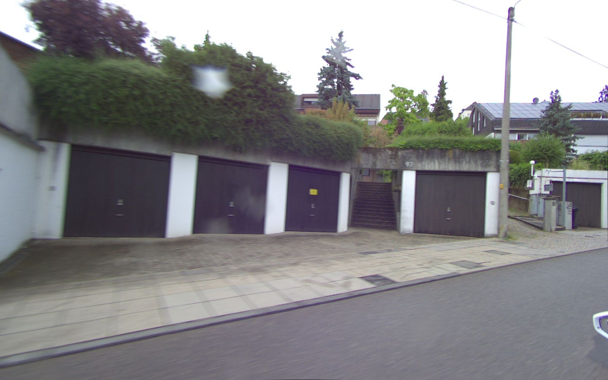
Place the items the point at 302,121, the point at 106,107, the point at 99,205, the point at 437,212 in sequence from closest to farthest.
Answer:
1. the point at 106,107
2. the point at 99,205
3. the point at 302,121
4. the point at 437,212

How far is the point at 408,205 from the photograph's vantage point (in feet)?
39.5

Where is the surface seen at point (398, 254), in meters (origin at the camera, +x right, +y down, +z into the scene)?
(2.18, 1.40, 7.35)

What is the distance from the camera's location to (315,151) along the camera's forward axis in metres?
11.4

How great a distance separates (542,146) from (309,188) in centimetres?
1472

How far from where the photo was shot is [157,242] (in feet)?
27.7

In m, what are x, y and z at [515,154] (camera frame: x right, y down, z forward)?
(14.24, -2.47, 21.20)

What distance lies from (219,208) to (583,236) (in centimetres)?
1315

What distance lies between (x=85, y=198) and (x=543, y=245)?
12.9m

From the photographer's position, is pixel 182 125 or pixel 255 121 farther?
pixel 255 121

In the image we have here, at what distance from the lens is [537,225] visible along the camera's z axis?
45.0 feet

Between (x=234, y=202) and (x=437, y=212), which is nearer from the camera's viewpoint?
(x=234, y=202)

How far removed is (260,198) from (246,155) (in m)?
1.54

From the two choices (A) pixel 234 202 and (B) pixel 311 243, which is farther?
(A) pixel 234 202

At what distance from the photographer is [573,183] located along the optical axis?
16.7 meters

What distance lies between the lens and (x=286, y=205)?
37.7 ft

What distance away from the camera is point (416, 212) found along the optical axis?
39.6ft

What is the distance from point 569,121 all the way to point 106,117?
36789 mm

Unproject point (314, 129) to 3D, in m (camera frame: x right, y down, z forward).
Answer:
(0.31, -2.20, 11.26)

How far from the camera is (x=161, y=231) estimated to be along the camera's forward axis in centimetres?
923

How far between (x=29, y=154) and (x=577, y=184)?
75.1 feet

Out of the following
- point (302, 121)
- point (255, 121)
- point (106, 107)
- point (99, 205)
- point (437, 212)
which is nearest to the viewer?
point (106, 107)

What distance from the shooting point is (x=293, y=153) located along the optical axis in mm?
11308
